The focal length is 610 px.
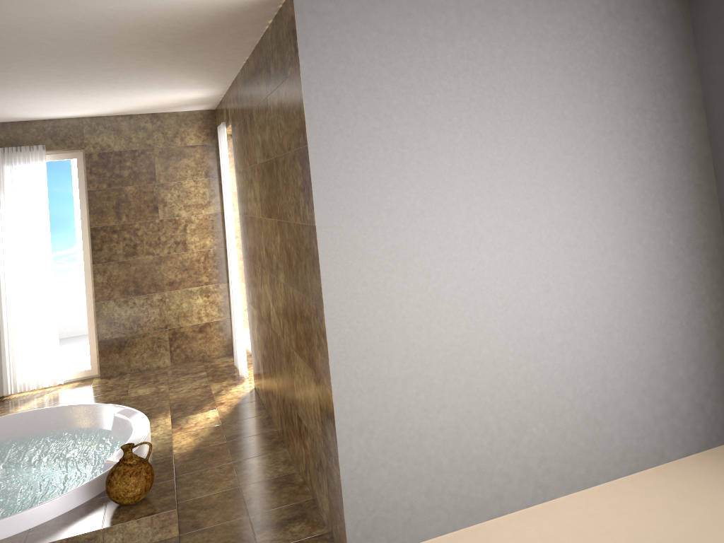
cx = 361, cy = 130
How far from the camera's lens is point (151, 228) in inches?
238

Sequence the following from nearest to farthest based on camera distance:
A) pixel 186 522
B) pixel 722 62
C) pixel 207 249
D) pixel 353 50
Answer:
pixel 353 50 → pixel 186 522 → pixel 722 62 → pixel 207 249

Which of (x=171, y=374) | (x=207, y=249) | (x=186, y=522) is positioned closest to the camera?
(x=186, y=522)

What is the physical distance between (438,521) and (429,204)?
4.59ft

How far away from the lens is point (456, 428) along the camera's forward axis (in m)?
2.80

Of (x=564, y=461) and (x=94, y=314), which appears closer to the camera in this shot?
(x=564, y=461)

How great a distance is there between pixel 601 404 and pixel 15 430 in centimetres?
391

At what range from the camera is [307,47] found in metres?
2.77

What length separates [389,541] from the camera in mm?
2642

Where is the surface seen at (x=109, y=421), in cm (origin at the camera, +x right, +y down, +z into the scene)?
(-176, 203, 426)

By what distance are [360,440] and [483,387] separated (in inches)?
24.7

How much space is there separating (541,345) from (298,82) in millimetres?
1734

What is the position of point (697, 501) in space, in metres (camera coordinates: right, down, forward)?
(1.52, 1.68, 2.77)

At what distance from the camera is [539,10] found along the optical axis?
319cm

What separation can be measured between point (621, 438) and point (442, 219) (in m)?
1.47

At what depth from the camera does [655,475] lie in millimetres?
3033

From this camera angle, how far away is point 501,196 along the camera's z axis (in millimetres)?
3004

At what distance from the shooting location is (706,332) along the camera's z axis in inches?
130

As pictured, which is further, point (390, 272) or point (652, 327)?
point (652, 327)

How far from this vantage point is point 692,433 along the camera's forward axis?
321cm

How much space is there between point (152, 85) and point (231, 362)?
9.30 ft

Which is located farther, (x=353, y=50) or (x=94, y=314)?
(x=94, y=314)

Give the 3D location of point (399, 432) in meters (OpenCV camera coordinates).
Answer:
(0.16, 1.34, 2.71)
